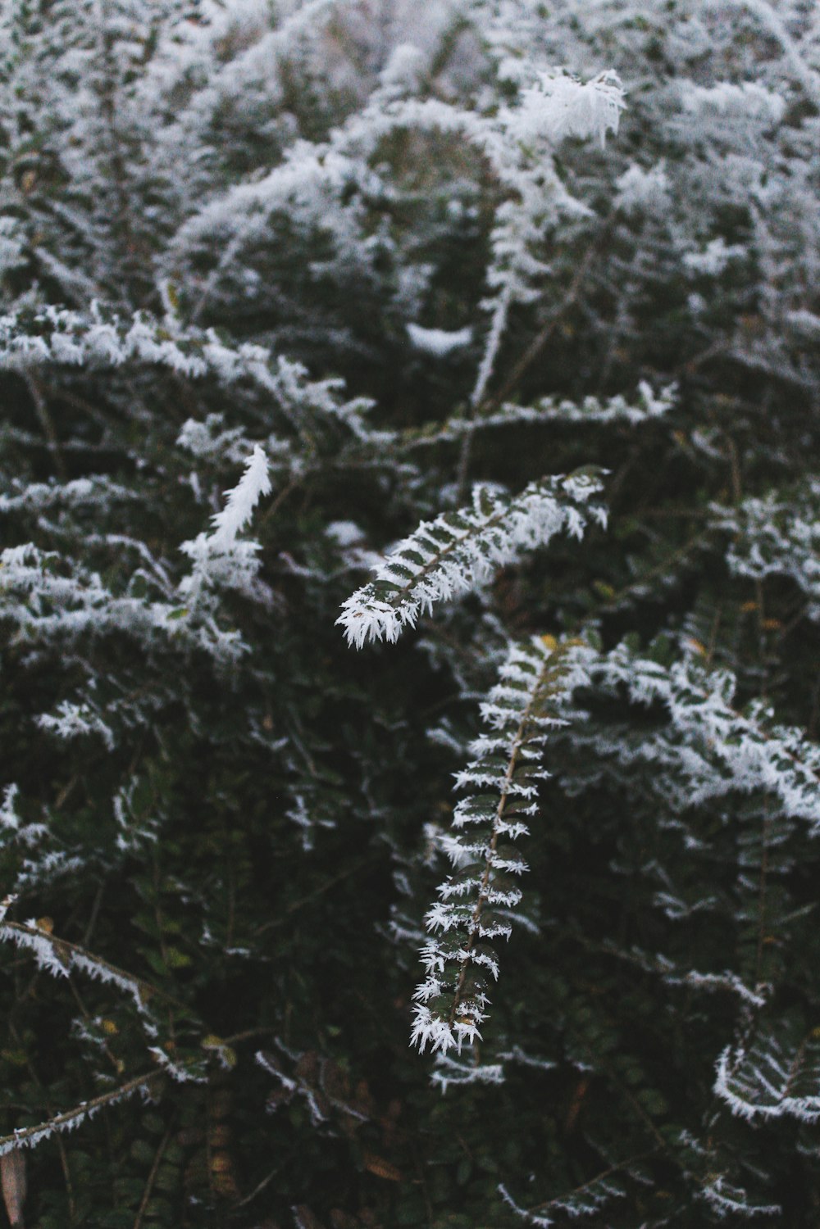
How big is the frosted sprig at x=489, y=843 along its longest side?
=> 0.135 metres
